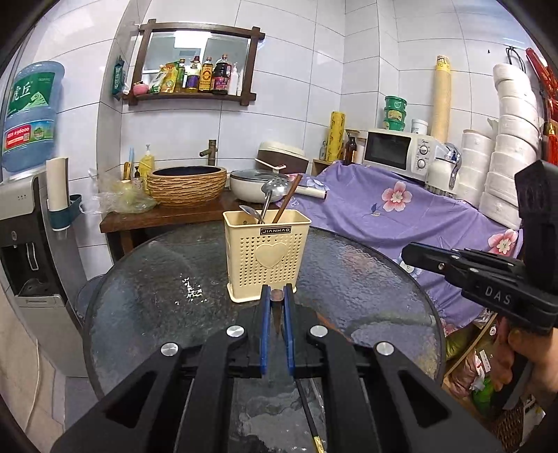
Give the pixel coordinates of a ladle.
(276, 188)

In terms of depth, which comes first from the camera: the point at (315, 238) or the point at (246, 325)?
The point at (246, 325).

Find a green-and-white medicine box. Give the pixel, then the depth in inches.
I can't spot any green-and-white medicine box.

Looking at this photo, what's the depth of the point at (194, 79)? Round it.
34 inches.

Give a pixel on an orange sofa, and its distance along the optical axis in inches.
I can't spot any orange sofa.

